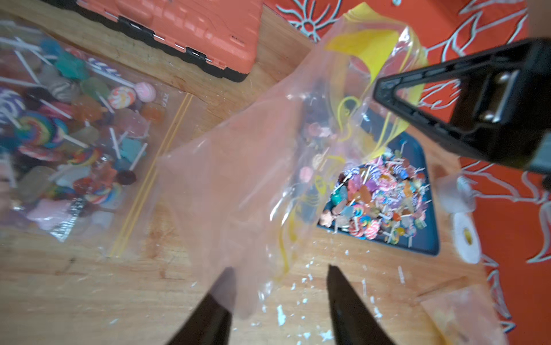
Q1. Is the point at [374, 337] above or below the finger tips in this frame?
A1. Below.

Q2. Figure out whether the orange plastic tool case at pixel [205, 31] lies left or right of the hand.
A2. Left.

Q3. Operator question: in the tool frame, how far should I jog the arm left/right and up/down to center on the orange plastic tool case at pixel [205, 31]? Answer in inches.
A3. Left by 3.4 inches and up by 4.7 inches.

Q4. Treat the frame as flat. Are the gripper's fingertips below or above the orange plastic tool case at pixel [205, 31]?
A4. Below.

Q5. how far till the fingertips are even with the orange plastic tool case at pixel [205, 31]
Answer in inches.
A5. About 8.2 inches.

